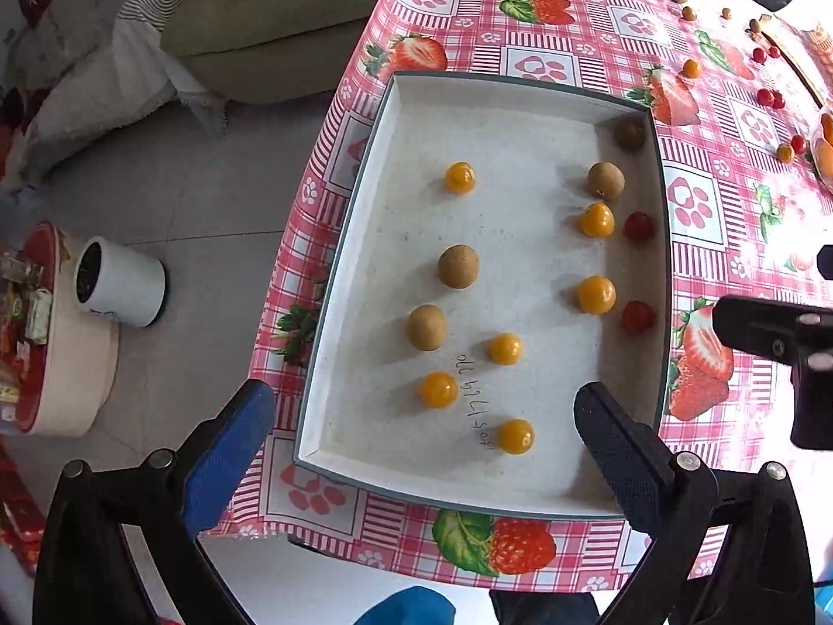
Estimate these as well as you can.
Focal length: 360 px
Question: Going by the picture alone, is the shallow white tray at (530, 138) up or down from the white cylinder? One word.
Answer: up

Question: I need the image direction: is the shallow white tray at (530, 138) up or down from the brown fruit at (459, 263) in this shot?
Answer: up

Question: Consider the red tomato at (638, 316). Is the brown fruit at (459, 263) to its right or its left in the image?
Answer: left

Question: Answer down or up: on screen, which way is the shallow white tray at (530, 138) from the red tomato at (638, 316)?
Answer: up

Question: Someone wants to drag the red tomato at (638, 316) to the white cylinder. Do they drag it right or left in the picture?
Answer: left

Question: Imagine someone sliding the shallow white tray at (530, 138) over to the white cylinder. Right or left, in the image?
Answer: left

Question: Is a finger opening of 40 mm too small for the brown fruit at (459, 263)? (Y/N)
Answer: N

